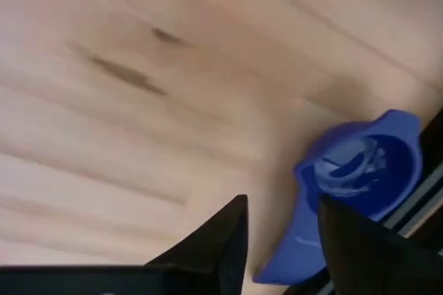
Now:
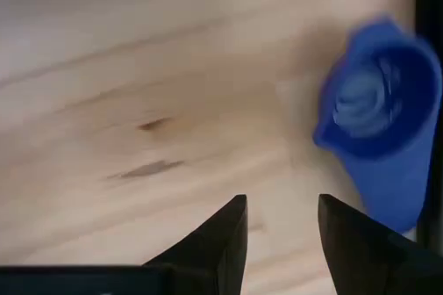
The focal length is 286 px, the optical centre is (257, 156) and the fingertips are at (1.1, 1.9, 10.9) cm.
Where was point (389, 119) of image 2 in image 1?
[353, 192]
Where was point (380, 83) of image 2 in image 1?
[363, 160]
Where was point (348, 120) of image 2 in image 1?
[322, 170]
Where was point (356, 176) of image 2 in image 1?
[296, 219]
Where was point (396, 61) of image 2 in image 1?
[388, 153]
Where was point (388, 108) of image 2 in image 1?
[357, 183]
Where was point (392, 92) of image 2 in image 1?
[367, 173]
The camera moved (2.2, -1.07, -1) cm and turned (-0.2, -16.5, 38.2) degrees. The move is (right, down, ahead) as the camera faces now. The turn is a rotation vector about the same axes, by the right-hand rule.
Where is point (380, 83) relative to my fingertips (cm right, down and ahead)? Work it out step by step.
Match in image 1: (363, 160)
Lens distortion: small
With the camera's turn undone = (363, 160) rotated by (0.2, 16.5, -38.2) degrees = (439, 53)
Parallax in x = 439 − 380 = 59 px
Pixels from centre = 439 − 257 = 182 px
Depth = (focal length × move right − pixels from centre × move ahead) / parallax = (286 × 2.2 − 182 × (-1)) / 59 = (629.2 − (-182)) / 59 = 811.2 / 59 = 13.7 cm
Right of the camera = (x − centre x) × depth / focal length = (380 − 257) × 13.7 / 286 = 5.9 cm
Down from the camera = (y − centre y) × depth / focal length = (83 − 156) × 13.7 / 286 = -3.5 cm
Offset = (right, down, depth) − fingertips = (5.9, -3.5, 13.7) − (1.1, 1.9, 10.9) = (4.8, -5.4, 2.8) cm
Between the fingers? no
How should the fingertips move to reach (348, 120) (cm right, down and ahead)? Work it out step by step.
Match in image 1: (322, 170)
Lens distortion: small
With the camera's turn undone = (322, 170) rotated by (0.2, 16.5, -38.2) degrees = (404, 94)
Parallax in x = 404 − 348 = 56 px
Pixels from centre = 404 − 257 = 147 px
Depth = (focal length × move right − pixels from centre × move ahead) / parallax = (286 × 2.2 − 147 × (-1)) / 56 = (629.2 − (-147)) / 56 = 776.2 / 56 = 13.9 cm
Right of the camera = (x − centre x) × depth / focal length = (348 − 257) × 13.9 / 286 = 4.4 cm
Down from the camera = (y − centre y) × depth / focal length = (120 − 156) × 13.9 / 286 = -1.7 cm
Offset = (right, down, depth) − fingertips = (4.4, -1.7, 13.9) − (1.1, 1.9, 10.9) = (3.3, -3.6, 3.0) cm
Between the fingers? no
